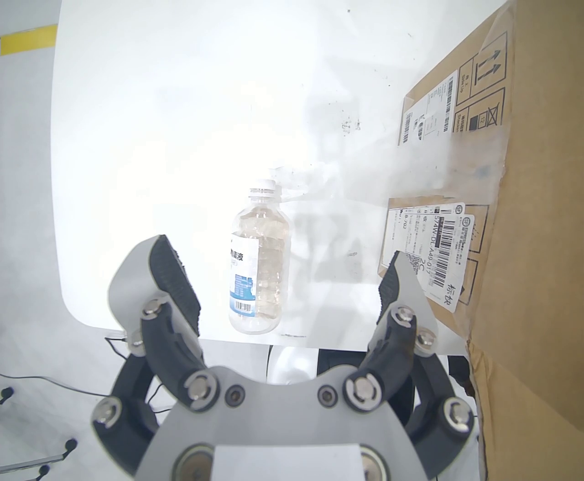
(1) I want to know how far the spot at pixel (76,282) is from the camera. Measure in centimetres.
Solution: 31.5 centimetres
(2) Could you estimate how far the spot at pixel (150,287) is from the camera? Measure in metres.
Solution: 0.083 metres
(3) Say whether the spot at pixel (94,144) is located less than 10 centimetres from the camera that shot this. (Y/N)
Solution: N
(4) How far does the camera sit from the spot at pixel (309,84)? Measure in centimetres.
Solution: 26.7 centimetres
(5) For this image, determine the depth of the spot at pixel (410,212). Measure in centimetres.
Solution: 23.2 centimetres
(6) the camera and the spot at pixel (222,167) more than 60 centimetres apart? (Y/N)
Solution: N
